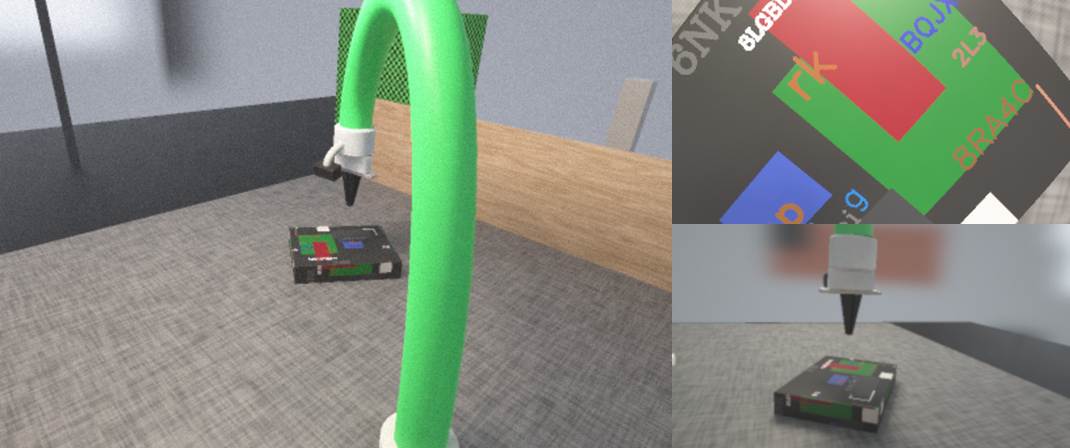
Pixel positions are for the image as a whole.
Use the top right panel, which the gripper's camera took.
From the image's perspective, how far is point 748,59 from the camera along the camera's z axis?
149 mm

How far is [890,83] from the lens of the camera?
6.20 inches

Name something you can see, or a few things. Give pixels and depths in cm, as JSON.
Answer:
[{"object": "box", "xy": [827, 137], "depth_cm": 15.8}]

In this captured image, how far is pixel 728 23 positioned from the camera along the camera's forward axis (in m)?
0.146

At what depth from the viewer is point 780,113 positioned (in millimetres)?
154

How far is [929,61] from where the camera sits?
0.518 ft

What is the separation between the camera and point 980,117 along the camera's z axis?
164 millimetres

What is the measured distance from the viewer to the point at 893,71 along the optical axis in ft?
0.514

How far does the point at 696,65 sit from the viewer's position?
0.480 feet
